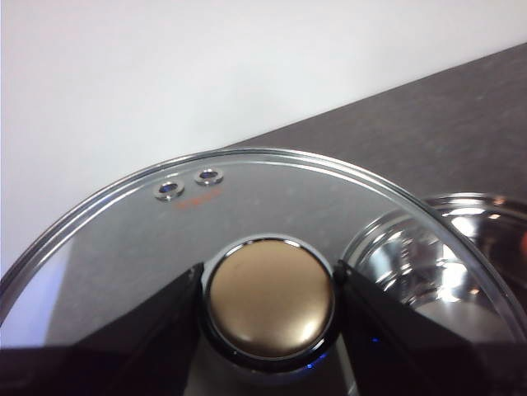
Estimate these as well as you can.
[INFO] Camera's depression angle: 41 deg
